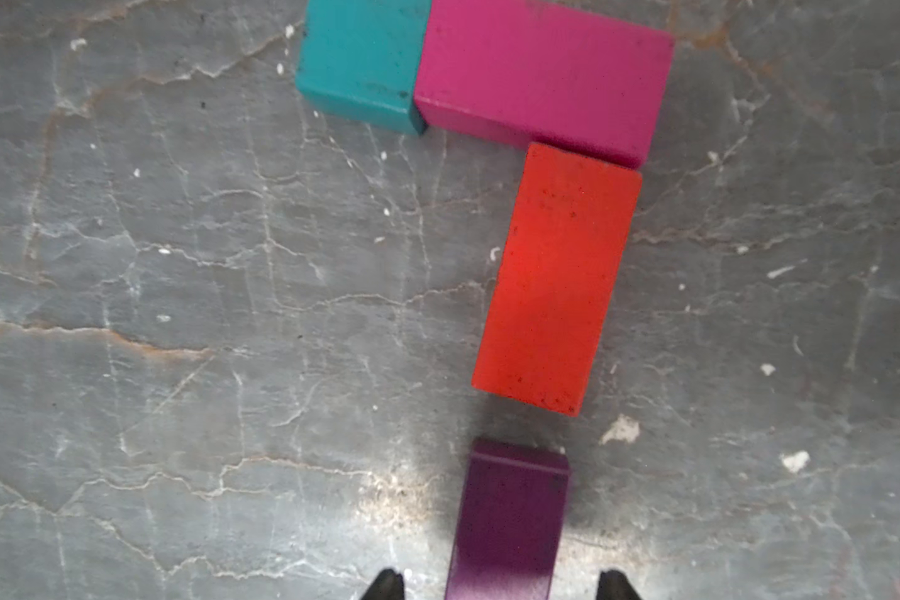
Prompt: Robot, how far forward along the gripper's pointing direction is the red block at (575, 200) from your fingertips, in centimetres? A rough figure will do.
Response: Still 5 cm.

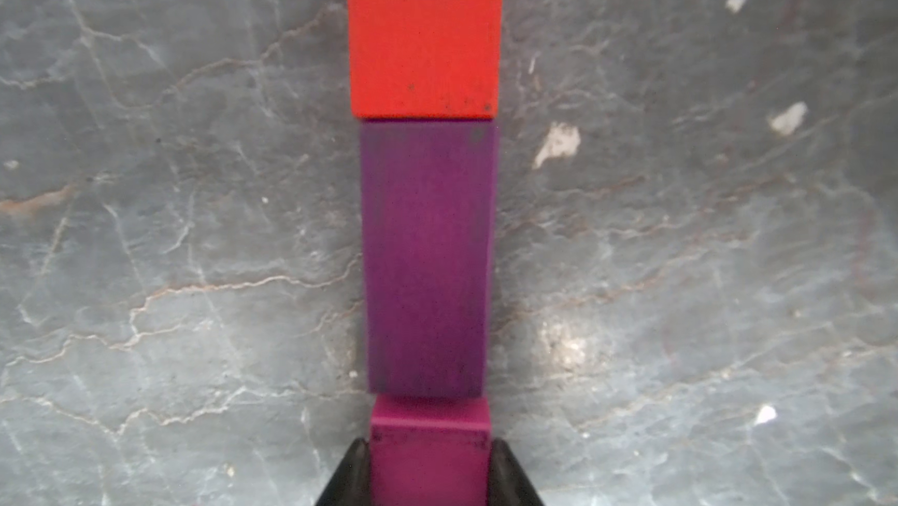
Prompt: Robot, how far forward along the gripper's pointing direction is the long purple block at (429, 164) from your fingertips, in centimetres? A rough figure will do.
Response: Still 1 cm.

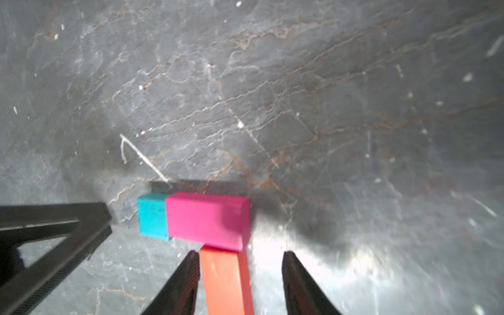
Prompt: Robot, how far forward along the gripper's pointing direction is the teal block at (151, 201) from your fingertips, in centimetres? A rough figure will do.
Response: Still 4 cm.

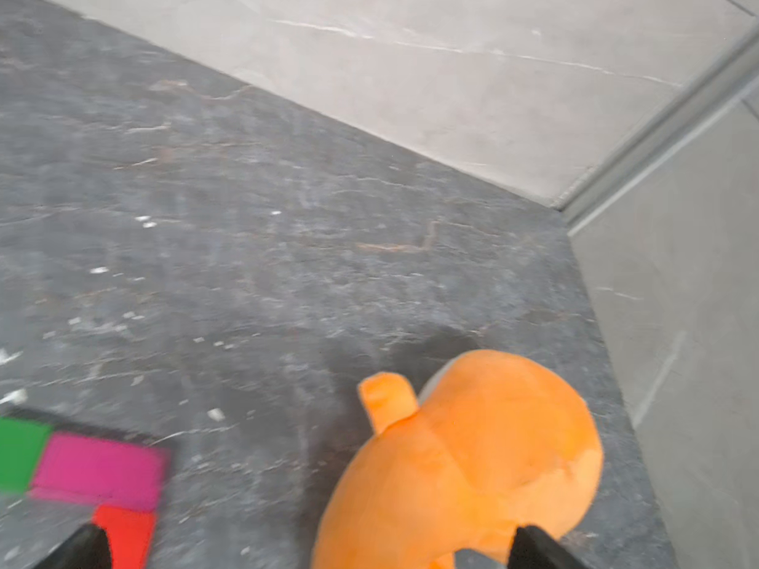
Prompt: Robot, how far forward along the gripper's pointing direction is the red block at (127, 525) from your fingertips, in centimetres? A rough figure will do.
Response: Still 8 cm.

